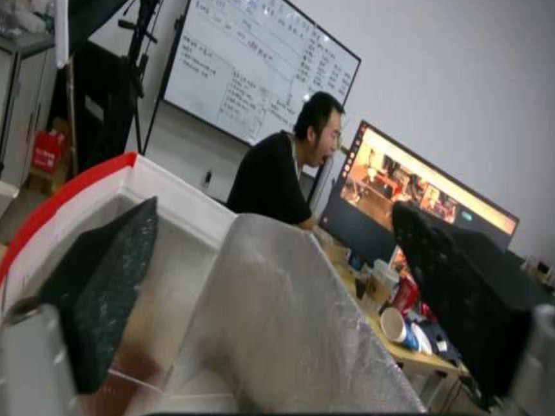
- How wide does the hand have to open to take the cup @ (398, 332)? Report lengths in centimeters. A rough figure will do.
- Looks like 8 centimeters.
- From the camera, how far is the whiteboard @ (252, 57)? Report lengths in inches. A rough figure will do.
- It's 93 inches away.
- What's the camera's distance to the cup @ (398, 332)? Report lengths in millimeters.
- I'd say 1071 millimeters.
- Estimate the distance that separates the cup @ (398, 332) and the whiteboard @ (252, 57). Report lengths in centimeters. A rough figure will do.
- Best guess: 179 centimeters.
